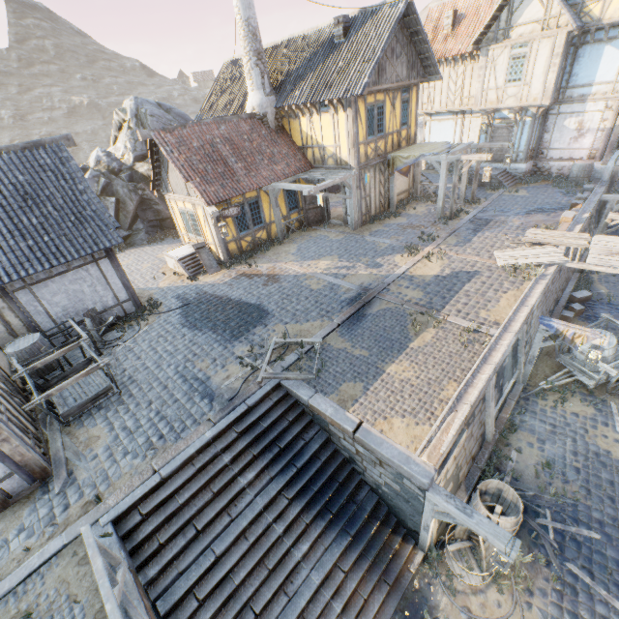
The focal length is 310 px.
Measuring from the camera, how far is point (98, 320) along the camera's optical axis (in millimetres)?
11008

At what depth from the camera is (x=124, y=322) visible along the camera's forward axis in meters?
11.6

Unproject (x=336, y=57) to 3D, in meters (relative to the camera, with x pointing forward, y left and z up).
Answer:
(13.83, -1.19, 11.26)

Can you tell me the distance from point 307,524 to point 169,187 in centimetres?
1494

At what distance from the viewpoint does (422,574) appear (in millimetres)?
7133

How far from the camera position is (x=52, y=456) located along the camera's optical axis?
23.4ft

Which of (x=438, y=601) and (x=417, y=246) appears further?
(x=417, y=246)

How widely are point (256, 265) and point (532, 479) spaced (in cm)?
1223

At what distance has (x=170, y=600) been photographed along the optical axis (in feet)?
18.4

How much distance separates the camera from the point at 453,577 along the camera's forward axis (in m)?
7.00

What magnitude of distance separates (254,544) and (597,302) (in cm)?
1685

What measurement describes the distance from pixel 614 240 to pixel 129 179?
24127mm

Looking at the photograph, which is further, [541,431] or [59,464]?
[541,431]

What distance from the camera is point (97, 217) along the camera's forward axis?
1010 cm

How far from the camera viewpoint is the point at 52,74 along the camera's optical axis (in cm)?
6938

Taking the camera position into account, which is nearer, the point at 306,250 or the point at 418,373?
the point at 418,373

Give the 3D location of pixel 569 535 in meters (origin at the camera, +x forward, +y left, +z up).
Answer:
(7.34, -6.16, -5.36)

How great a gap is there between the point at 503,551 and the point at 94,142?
219 ft

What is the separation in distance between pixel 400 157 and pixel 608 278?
469 inches

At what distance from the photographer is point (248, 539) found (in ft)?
21.0

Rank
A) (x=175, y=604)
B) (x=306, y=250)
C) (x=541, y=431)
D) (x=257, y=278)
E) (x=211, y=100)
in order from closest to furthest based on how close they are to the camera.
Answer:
(x=175, y=604) < (x=541, y=431) < (x=257, y=278) < (x=306, y=250) < (x=211, y=100)

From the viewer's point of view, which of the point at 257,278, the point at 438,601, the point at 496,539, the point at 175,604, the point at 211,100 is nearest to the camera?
the point at 496,539

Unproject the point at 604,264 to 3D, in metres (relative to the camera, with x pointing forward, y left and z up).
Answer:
(10.16, -9.70, 1.48)
